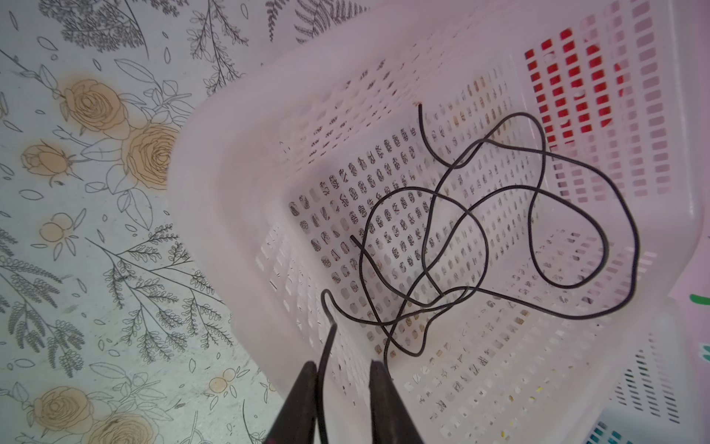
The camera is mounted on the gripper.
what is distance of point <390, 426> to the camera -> roughly 2.5 in
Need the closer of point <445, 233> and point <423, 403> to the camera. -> point <423, 403>
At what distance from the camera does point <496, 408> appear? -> roughly 7.5 in
